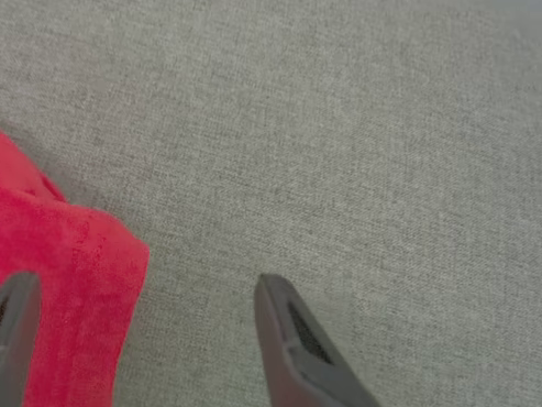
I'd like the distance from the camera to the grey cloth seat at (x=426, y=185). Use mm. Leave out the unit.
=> 223
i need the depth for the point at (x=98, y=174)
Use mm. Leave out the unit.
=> 182
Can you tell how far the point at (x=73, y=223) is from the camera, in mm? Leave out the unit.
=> 136
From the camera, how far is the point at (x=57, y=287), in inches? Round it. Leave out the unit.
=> 5
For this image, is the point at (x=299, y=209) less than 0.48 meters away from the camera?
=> yep
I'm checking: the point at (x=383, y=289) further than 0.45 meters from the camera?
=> nope
